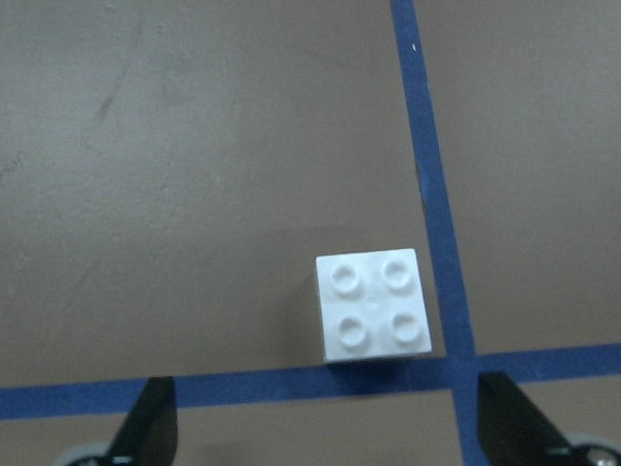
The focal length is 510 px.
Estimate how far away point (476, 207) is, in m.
0.188
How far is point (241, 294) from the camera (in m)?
0.178
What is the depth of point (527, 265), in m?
0.180
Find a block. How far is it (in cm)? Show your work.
Pixel: (369, 292)
Edge pixels: (368, 252), (378, 357)
Span in pixels = √((378 − 368)² + (357 − 252)²) = 105 px
True span ≈ 3.2 cm
Distance = focal length × true span / span in pixels = 510 × 3.2 / 105 = 15.5 cm
